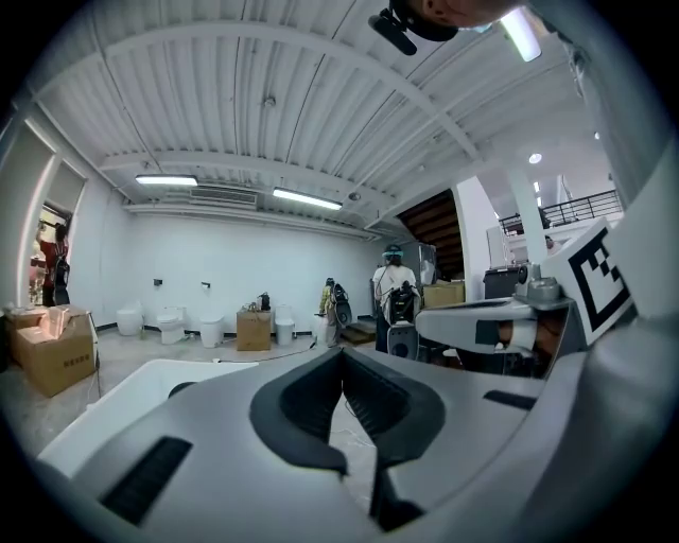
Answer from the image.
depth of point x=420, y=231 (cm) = 325
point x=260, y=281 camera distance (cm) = 314
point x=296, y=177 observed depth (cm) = 209
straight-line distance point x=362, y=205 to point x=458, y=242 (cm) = 220
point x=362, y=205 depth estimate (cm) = 318
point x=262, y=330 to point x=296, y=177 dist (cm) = 245
